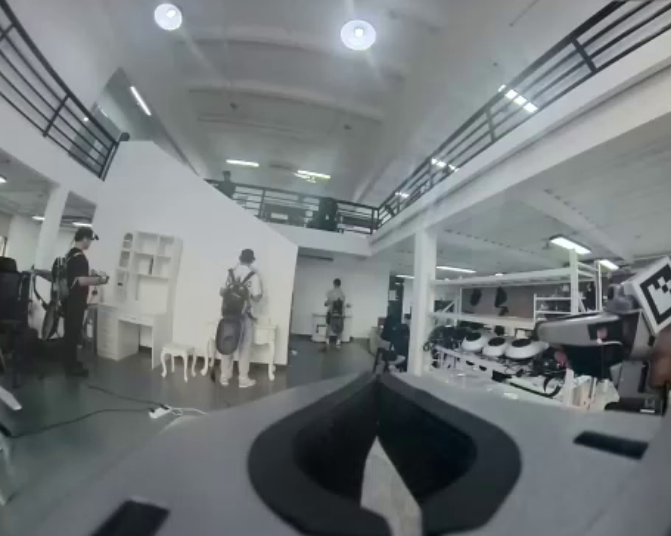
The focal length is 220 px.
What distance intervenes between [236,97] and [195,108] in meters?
1.414

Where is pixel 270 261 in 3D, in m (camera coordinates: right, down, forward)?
(-1.051, -0.106, 3.608)

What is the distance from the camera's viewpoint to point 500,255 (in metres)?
3.991

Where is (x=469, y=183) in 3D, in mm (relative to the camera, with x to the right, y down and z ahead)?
(1460, -958, 2082)

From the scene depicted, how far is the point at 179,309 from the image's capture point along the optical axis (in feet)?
10.523

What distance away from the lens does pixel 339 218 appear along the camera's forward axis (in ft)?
18.800

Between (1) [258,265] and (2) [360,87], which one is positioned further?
(2) [360,87]

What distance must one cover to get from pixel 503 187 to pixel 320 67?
15.578ft

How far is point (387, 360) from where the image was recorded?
9.419ft

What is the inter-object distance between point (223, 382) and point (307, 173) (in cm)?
724.9

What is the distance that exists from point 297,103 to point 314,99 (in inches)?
19.74

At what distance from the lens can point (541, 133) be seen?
111.3 centimetres

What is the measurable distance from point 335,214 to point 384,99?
123.10 inches

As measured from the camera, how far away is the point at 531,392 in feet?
5.421

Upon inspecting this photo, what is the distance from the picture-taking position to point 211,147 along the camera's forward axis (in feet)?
22.322

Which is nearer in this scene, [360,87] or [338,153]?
[360,87]

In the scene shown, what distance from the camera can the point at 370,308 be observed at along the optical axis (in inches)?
233.22

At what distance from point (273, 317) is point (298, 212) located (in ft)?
9.485

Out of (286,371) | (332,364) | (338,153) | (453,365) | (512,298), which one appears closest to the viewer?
(453,365)

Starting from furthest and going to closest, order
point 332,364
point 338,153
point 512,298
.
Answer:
point 338,153 > point 512,298 > point 332,364

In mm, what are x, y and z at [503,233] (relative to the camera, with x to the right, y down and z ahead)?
(2907, -616, 3167)

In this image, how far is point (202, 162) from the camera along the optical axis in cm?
662.3

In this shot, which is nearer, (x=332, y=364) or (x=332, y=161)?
(x=332, y=364)
